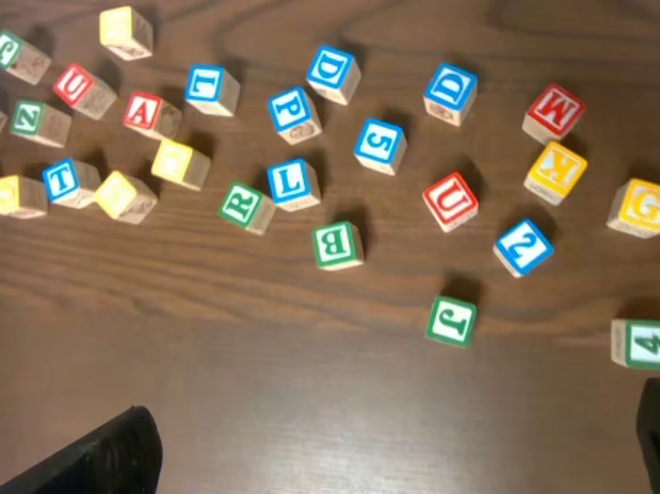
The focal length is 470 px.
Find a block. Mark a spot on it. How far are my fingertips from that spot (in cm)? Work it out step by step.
Where the fingertips would meet: pixel (381, 432), depth ~ 9.5 cm
Block: pixel (643, 202), depth ~ 31.6 cm
Ahead = object depth - fingertip depth = 31.6 - 9.5 = 22.1 cm
Right of the fingertips ~ 17.6 cm
Down from the fingertips ~ -7.3 cm
Total distance = sqrt(ahead**2 + right**2 + down**2) = sqrt(22.1**2 + 17.6**2 + (-7.3)**2) = 29.2 cm
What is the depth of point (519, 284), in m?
0.35
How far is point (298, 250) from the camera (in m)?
0.39
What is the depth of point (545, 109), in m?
0.33
